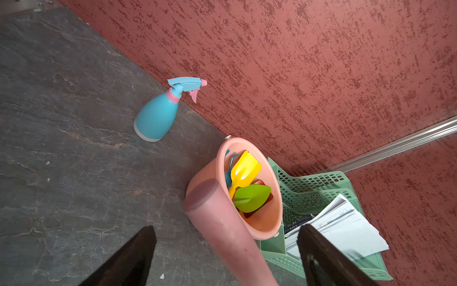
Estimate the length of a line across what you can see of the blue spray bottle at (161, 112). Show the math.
Physical size ≈ 20.2 cm
Edges: (140, 137), (194, 77)
Apparent size = √((194 - 140)² + (137 - 77)²) = 81 px
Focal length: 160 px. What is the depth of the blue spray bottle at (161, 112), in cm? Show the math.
Depth = focal length × physical size / apparent size = 160 × 20.2 / 81 = 39.9 cm
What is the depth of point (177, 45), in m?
0.50
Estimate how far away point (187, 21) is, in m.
0.45
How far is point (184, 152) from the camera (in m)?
0.50
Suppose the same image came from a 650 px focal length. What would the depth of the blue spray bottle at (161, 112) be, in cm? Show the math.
Depth = focal length × physical size / apparent size = 650 × 20.2 / 81 = 162.1 cm
